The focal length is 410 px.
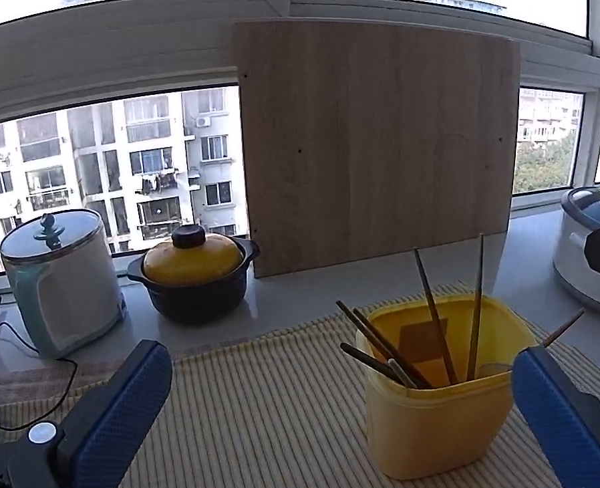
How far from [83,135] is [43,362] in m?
0.359

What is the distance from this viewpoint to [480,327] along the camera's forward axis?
35.7 centimetres

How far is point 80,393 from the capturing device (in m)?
0.428

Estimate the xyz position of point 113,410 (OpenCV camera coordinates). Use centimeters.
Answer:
(-4.4, 3.9, 8.4)

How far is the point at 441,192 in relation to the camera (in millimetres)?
724

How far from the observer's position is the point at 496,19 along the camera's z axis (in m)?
0.710

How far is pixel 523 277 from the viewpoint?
2.136ft

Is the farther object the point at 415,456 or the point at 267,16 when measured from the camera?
the point at 267,16

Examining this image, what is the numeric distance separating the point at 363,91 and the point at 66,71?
458 mm

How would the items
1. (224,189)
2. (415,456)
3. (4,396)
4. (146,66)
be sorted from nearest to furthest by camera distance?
(415,456) → (4,396) → (146,66) → (224,189)

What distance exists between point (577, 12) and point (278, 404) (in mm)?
1139

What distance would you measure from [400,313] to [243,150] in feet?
1.171

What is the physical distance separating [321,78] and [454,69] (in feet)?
0.818

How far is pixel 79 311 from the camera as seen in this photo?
1.585 feet

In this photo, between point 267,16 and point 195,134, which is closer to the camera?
point 267,16

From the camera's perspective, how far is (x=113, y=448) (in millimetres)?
81

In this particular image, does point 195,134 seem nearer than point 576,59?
Yes

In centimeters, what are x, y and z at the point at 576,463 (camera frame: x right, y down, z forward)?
(6.0, 5.0, 6.7)

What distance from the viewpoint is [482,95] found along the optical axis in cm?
67.6

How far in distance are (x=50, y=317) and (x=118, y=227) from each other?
263 millimetres

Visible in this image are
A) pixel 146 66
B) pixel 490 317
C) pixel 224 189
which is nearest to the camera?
pixel 490 317

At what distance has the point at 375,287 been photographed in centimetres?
64.7

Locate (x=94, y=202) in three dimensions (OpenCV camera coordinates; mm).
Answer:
(-355, -68, 646)
